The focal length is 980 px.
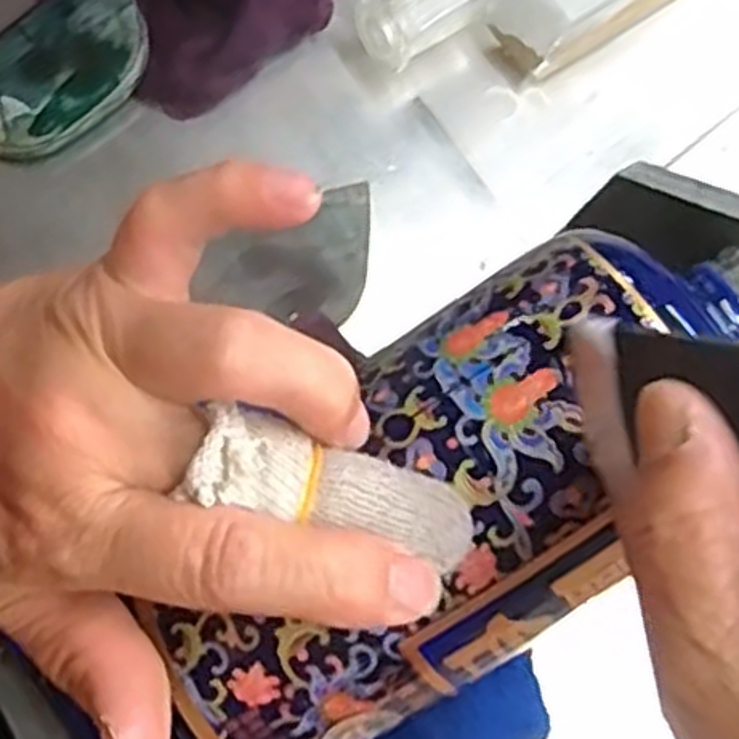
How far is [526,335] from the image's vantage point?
243 millimetres

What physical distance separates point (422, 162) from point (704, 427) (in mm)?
225

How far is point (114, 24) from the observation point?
0.371 meters

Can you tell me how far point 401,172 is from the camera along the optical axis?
1.288ft

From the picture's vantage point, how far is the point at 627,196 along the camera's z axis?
30.2 cm

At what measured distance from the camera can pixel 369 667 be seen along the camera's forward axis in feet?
0.797

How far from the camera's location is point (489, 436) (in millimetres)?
237

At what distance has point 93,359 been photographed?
0.207 m

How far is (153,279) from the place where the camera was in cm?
21.4

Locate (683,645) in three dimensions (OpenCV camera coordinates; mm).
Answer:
(55, 48, 188)

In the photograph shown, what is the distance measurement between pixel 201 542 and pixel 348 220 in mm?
204

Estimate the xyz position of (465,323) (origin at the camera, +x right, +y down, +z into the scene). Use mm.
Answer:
(24, -13, 253)

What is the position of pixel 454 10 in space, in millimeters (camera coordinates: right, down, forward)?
(34, -144, 379)

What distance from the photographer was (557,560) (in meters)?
0.241
